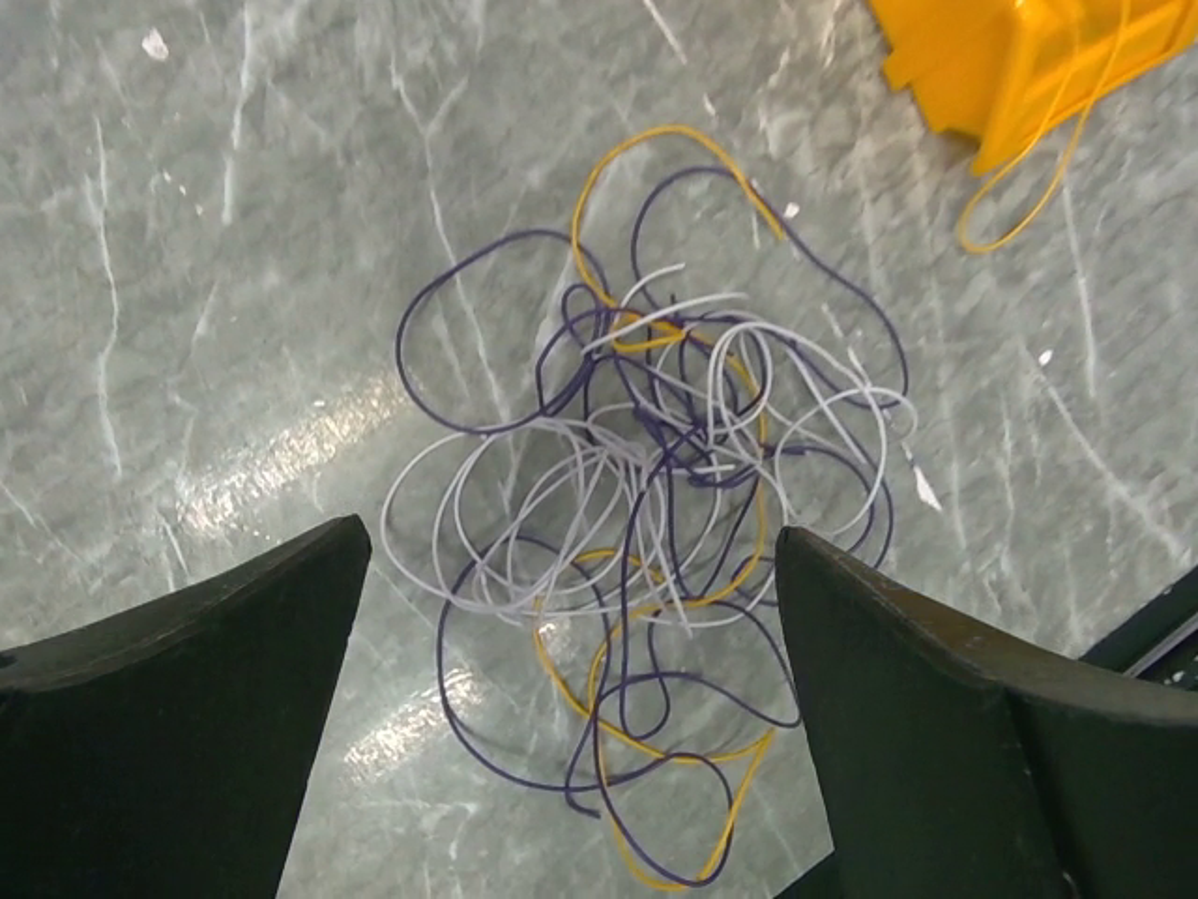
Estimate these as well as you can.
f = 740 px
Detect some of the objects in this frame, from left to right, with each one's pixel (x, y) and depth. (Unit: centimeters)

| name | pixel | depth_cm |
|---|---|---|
| white cord | [620, 514] | 30.9 |
| purple cord | [669, 416] | 31.0 |
| yellow plastic bin | [991, 72] | 27.8 |

